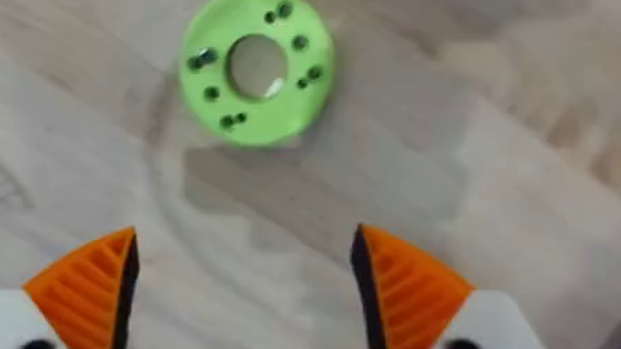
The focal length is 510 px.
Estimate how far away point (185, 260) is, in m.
0.361
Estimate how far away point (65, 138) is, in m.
0.338
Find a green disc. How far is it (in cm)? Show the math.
Pixel: (255, 10)
Edges: (180, 65), (333, 65)
Size in pixels = 333 - 180 = 153 px
True size ≈ 8.8 cm
Distance from the camera = focal length · true size / size in pixels = 510 · 8.8 / 153 = 29.3 cm
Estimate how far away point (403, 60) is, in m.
0.298
